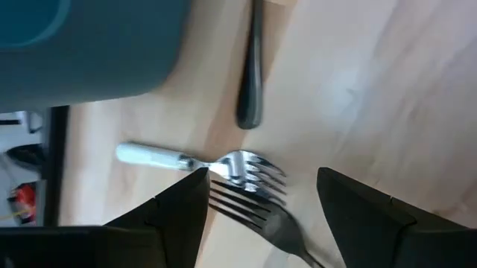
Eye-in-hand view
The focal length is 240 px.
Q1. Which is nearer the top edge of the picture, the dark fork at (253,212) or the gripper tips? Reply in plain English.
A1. The gripper tips are closer to the top edge than the dark fork at (253,212).

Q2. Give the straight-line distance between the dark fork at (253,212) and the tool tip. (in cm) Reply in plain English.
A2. I estimate 5 centimetres.

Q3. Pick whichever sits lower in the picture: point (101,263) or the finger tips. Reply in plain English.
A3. Point (101,263) is lower in the picture.

